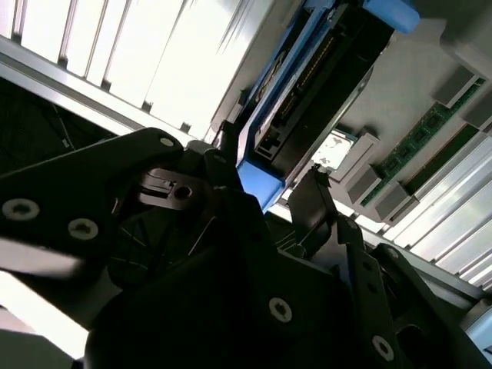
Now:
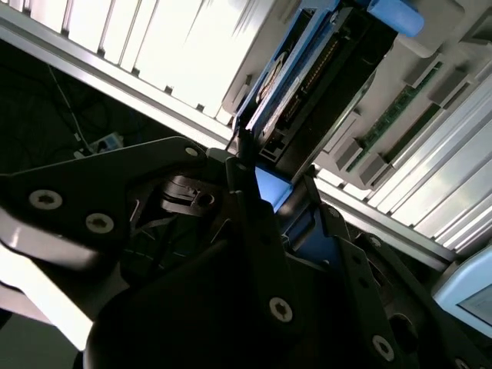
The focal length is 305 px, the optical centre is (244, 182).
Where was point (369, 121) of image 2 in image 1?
[389, 144]
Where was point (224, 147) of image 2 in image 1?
hidden
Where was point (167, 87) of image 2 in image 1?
[144, 103]
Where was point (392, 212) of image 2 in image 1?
[411, 246]
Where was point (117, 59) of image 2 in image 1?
[82, 71]
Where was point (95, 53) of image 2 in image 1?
[56, 63]
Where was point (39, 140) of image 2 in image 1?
[26, 146]
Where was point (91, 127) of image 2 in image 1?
[79, 133]
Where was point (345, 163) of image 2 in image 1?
[360, 195]
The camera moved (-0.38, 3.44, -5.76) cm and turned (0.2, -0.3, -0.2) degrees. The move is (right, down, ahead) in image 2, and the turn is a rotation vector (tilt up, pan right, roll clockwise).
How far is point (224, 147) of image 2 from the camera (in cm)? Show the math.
In image 1: hidden, so can't triangulate
Depth by eye ≈ 36.8 cm
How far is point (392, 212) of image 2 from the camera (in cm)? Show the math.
In image 1: (411, 246)
Lens distortion: small
Corrected for the turn = (411, 246) rotated by (-0.2, 0.3, 0.2) degrees = (413, 248)
Disparity in y = 248 - 212 = 36 px
Pixels from centre = 248 - 182 = 66 px
Depth = (focal length * move down - pixels from centre * move ahead) / disparity = (305 * 3.44 - 66 * (-5.76)) / 36 = (1049.2 - (-380.16)) / 36 = 1429.36 / 36 = 39.7 cm
